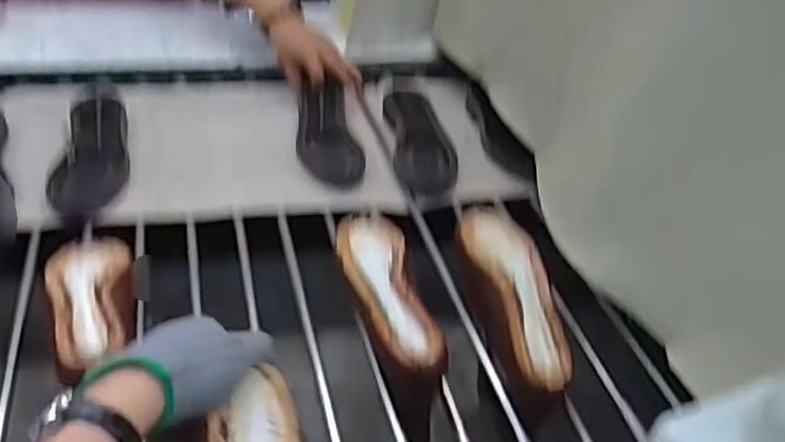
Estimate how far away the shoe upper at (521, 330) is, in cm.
73.4
